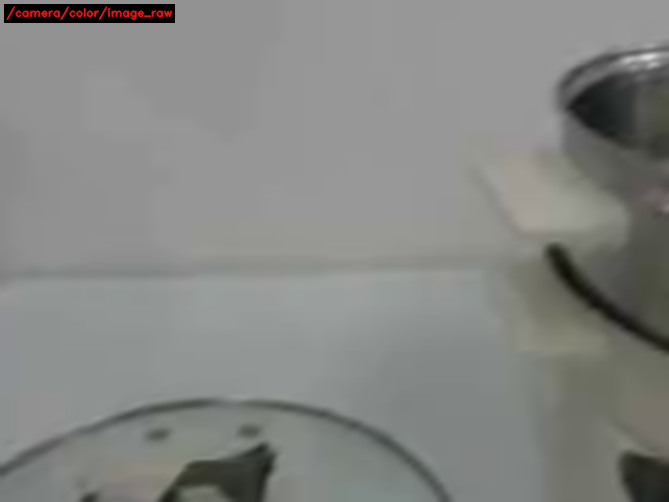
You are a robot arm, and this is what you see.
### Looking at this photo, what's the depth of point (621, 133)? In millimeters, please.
475 millimeters

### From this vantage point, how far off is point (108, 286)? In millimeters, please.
756 millimeters

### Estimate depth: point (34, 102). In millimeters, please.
715 millimeters

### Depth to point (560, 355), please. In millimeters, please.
387 millimeters

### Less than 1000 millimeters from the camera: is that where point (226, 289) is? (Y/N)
Y

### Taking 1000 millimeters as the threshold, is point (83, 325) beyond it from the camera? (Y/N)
N

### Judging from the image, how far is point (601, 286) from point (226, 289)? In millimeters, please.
411 millimeters

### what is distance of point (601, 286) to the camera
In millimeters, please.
378 millimeters

